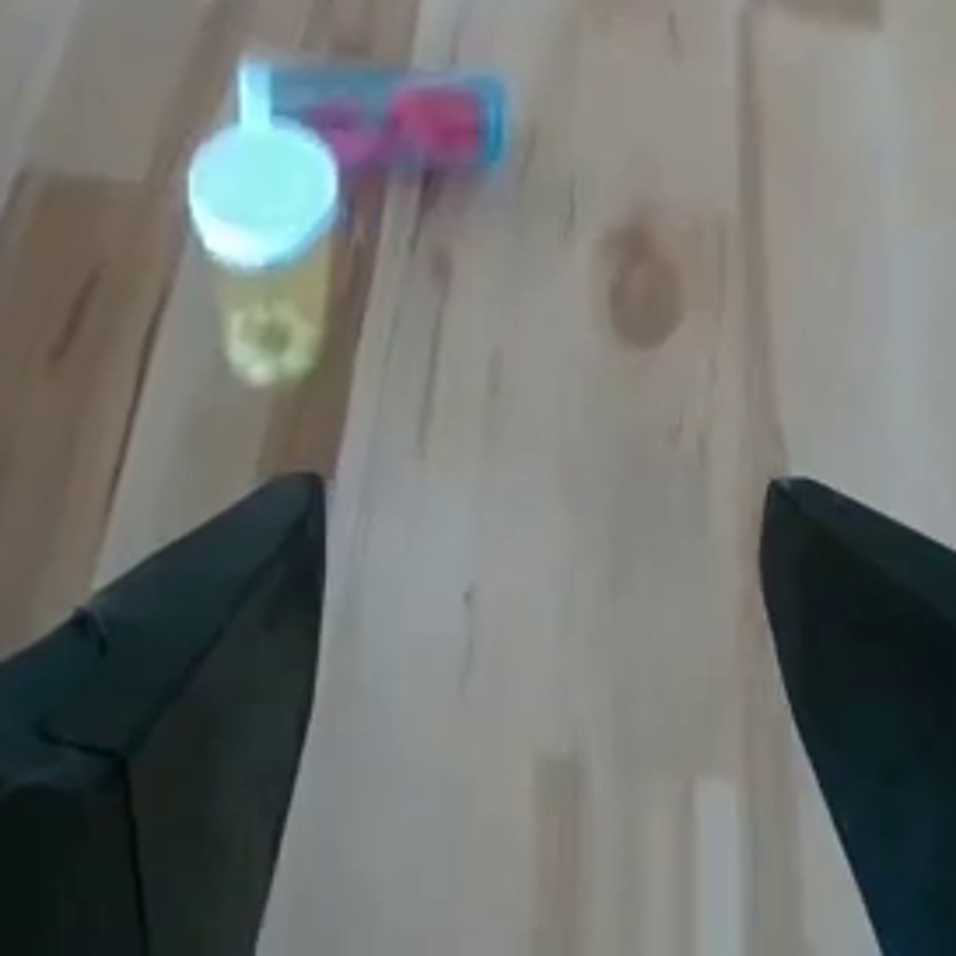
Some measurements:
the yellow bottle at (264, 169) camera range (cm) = 20.6
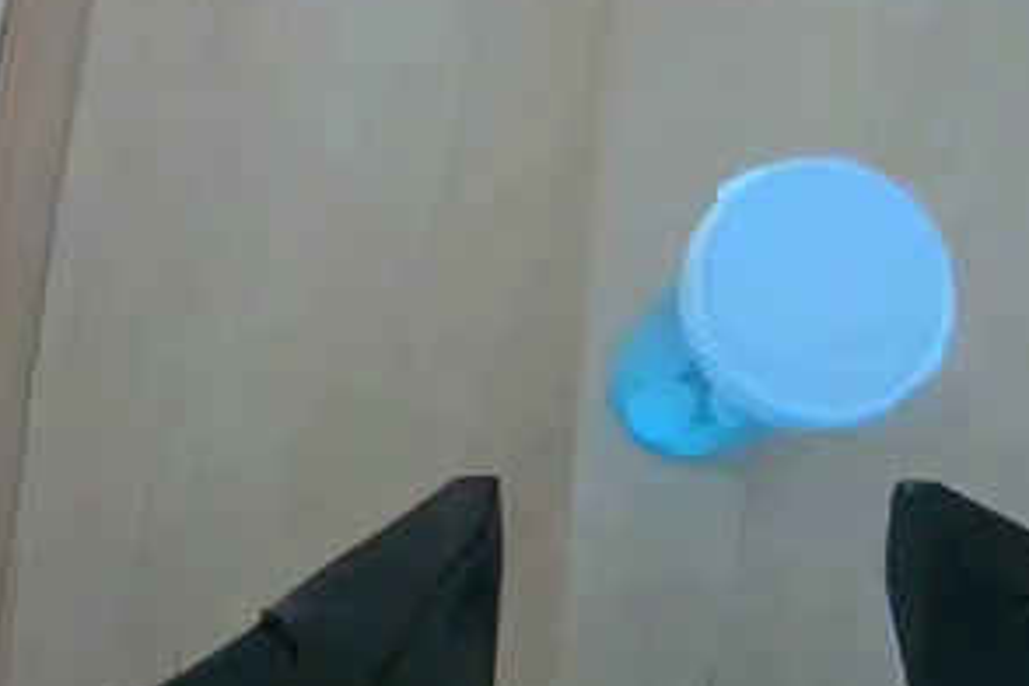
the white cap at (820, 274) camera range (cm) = 11.0
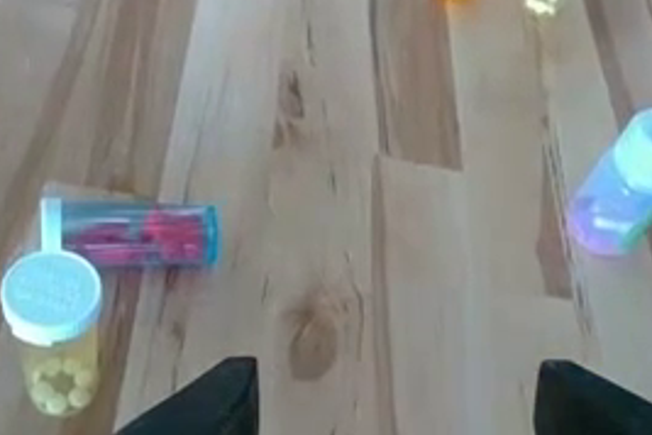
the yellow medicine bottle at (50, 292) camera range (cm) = 21.8
